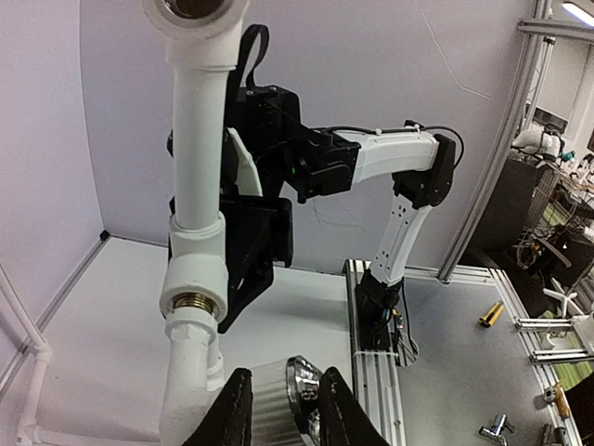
**Is pixel (464, 412) less than 100 centimetres away from where the picture was taken?
A. Yes
B. No**
A

**how far is pixel (212, 121) from pixel (137, 88) in real life
A. 121.0 centimetres
B. 65.3 centimetres**
B

**Next, the distance between pixel (234, 401) and pixel (213, 177).
A. 11.1 centimetres
B. 40.2 centimetres
C. 21.1 centimetres
D. 76.4 centimetres**
A

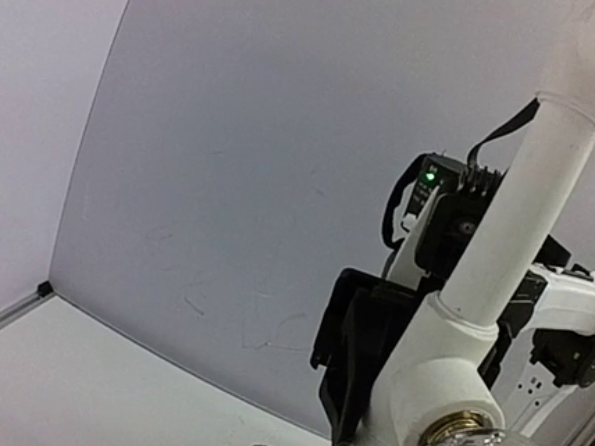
**Is pixel (66, 286) less than 100 centimetres away from where the picture was taken?
A. No
B. Yes**
B

**how far is pixel (474, 207) from pixel (207, 241) in real life
A. 90.1 centimetres
B. 61.3 centimetres
C. 41.6 centimetres**
B

**Next, the distance between pixel (302, 411) and pixel (50, 288).
A. 54.0 centimetres
B. 128.0 centimetres
C. 83.1 centimetres**
A

